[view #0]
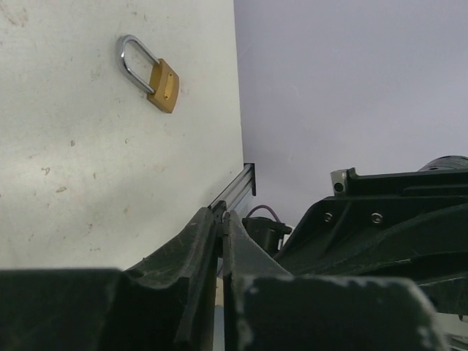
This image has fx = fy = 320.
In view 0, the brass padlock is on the left.
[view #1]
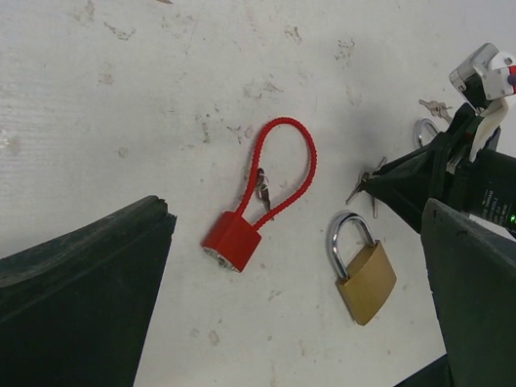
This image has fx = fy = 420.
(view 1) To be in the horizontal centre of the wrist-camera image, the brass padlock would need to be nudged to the left.
